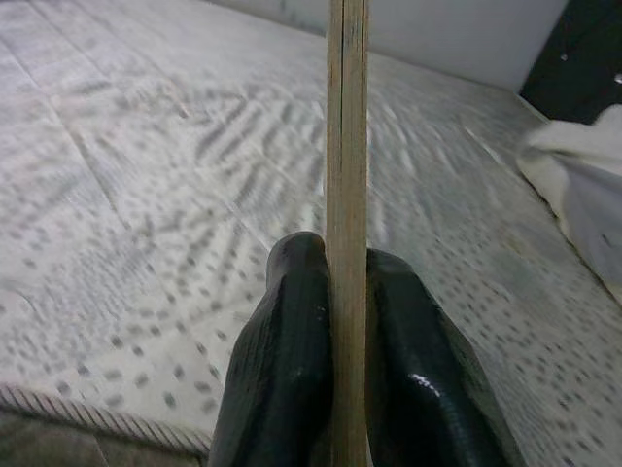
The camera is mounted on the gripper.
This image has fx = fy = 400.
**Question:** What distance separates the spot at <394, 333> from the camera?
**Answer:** 6 centimeters

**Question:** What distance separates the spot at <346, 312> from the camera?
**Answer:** 7 centimeters

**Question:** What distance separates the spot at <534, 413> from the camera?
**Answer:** 29 centimeters

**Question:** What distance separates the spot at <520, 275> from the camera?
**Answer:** 45 centimeters

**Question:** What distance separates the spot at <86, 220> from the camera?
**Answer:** 33 centimeters

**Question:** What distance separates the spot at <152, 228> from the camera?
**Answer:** 35 centimeters

